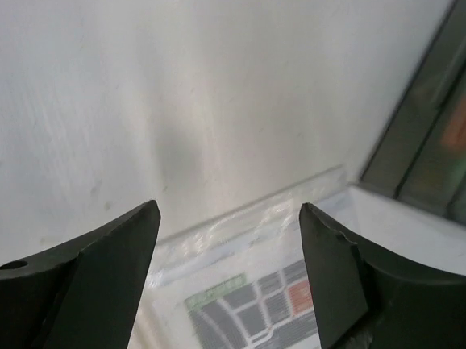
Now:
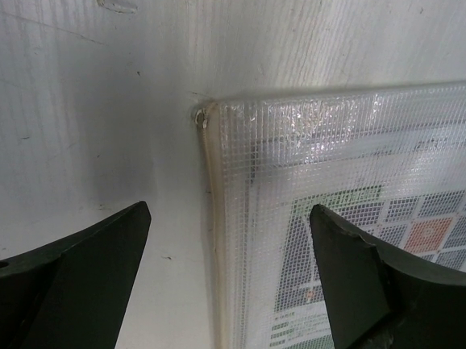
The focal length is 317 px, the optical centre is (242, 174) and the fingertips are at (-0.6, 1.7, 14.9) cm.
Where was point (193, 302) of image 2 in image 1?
out of view
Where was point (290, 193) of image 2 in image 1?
[179, 297]
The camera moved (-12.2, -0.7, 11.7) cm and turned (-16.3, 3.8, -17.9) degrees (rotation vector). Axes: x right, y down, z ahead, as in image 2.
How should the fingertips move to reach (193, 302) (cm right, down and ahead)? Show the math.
Match in image 1: out of view, so can't triangulate
Depth ≈ 21.2 cm
Right of the camera = (x - centre x) × depth / focal length = (193 - 242) × 21.2 / 317 = -3.3 cm
Down from the camera = (y - centre y) × depth / focal length = (302 - 174) × 21.2 / 317 = 8.6 cm
Offset = (right, down, depth) - fingertips = (-3.3, 8.6, 21.2) - (-0.6, 1.7, 14.9) = (-2.7, 6.9, 6.3) cm
Between the fingers? no
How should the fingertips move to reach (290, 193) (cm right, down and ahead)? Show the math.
Match in image 1: (179, 297)
Lens distortion: small
Without the rotation = (179, 297) rotated by (16.3, -3.8, 17.9) degrees = (141, 177)
Parallax in x = 141 - 290 = -149 px
Pixels from centre = 141 - 242 = -101 px
Depth = (focal length × move right - pixels from centre × move ahead) / parallax = (317 × (-12.2) - (-101) × 11.7) / (-149) = (-3867.4 - (-1181.7)) / (-149) = -2685.7 / (-149) = 18.0 cm
Right of the camera = (x - centre x) × depth / focal length = (290 - 242) × 18.0 / 317 = 2.7 cm
Down from the camera = (y - centre y) × depth / focal length = (193 - 174) × 18.0 / 317 = 1.1 cm
Offset = (right, down, depth) - fingertips = (2.7, 1.1, 18.0) - (-0.6, 1.7, 14.9) = (3.3, -0.6, 3.1) cm
Between the fingers? no
